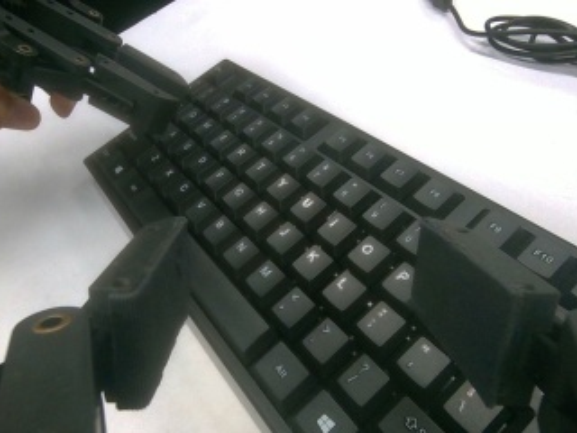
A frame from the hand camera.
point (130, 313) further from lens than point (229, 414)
No.

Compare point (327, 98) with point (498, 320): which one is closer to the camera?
I'd say point (498, 320).

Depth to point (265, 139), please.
Approximately 22.5 cm.

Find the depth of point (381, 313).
Point (381, 313) sits about 15.0 cm away.

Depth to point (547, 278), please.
I'd say 14.3 cm.

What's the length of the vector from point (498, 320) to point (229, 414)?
The distance is about 12.3 cm.

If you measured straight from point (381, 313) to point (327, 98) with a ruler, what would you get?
~16.6 cm

